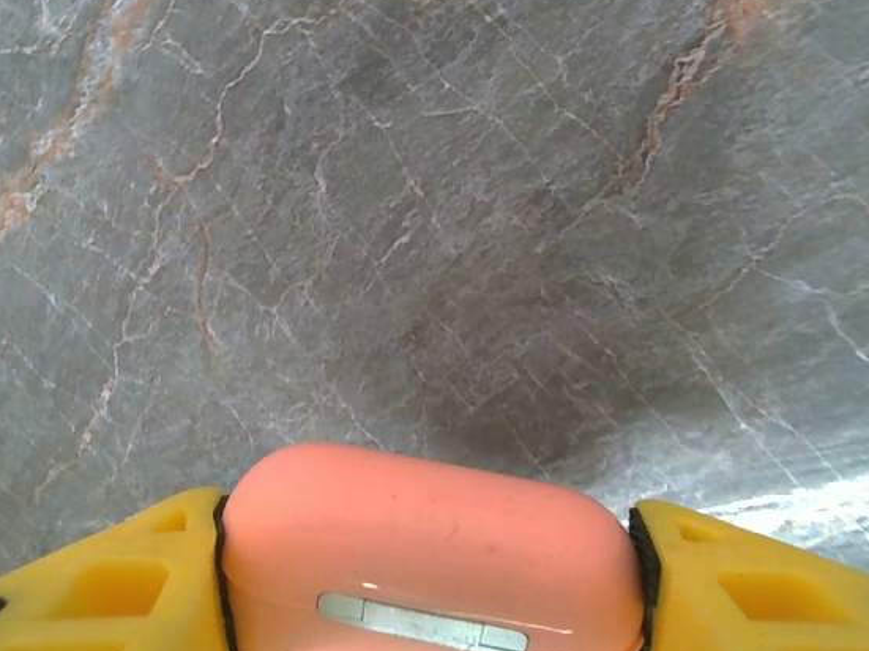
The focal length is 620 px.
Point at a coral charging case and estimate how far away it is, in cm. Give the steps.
Pixel: (379, 566)
Edge pixels: (223, 563), (636, 563)
Span in pixels = 636 − 223 = 413 px
Physical span ≈ 5.3 cm
Distance = focal length × physical span / span in pixels = 620 × 5.3 / 413 = 8.0 cm
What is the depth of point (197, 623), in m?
0.068
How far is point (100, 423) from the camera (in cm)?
15.8
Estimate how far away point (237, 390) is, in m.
0.141
